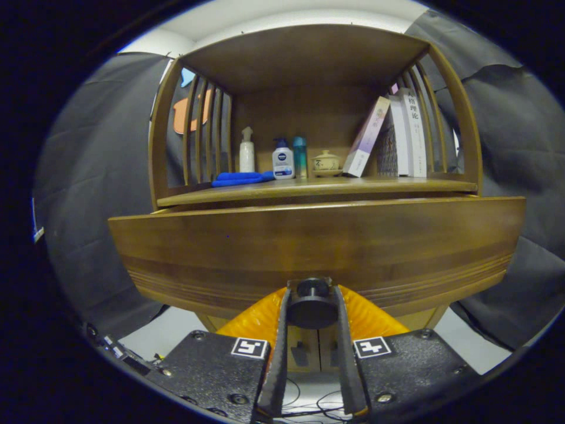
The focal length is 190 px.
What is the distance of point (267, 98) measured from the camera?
1.700 ft

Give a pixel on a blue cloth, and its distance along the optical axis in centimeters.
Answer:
(242, 178), 45.4 centimeters

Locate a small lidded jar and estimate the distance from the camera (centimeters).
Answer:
(325, 163), 47.0 centimeters

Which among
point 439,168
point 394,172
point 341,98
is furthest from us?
point 341,98

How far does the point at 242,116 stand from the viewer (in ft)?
1.791

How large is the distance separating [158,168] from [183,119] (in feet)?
2.749

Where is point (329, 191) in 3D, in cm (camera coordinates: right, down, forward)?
(5.5, -2.8, 21.7)

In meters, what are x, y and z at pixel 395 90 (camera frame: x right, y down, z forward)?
(0.331, -0.456, 0.395)

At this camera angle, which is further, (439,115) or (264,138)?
(264,138)

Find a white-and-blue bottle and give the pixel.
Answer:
(282,159)

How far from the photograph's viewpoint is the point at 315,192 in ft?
0.727

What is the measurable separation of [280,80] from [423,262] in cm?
62.5

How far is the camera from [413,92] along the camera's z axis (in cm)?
28.2

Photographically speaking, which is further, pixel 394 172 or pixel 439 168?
pixel 394 172

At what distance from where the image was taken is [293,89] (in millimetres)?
497

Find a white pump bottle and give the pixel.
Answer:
(246, 152)

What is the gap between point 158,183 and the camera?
281 millimetres

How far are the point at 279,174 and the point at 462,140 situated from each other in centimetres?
46.3

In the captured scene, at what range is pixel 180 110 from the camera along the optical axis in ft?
2.699

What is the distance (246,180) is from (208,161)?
0.418ft

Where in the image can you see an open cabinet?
(310,58)

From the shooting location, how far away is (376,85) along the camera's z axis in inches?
16.89
